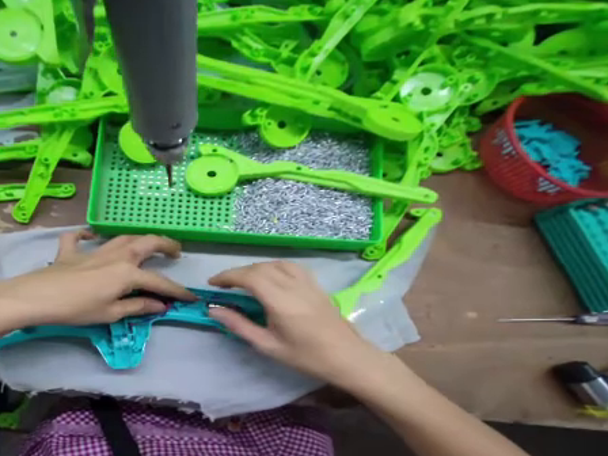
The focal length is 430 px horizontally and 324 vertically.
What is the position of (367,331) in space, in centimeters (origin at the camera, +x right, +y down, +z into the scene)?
(5.8, 12.1, 40.5)

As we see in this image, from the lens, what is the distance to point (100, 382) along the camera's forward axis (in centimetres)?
29.9

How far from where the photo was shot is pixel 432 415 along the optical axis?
30.2 centimetres

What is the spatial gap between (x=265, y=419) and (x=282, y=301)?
0.228m

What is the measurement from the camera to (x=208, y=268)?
0.372m

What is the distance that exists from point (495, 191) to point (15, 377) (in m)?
0.499

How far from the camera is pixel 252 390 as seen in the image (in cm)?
33.9

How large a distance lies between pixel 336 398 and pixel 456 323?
14.4 cm

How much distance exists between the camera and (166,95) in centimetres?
21.1

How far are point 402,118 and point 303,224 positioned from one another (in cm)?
12.6

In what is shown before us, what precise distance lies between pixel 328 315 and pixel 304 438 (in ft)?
0.787

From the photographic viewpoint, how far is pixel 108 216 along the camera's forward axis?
1.187ft

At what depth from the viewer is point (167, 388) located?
1.039 feet

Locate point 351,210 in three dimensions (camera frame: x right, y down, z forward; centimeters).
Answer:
(3.6, -1.7, 41.8)

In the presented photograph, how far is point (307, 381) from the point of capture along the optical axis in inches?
13.96

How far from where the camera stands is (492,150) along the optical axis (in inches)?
20.18

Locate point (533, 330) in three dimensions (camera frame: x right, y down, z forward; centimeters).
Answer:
(20.2, 12.8, 46.2)
